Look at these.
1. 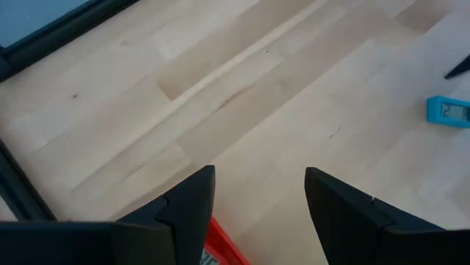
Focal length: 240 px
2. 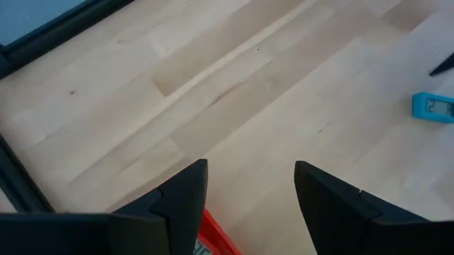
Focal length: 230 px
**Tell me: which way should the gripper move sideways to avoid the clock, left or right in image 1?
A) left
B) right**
A)

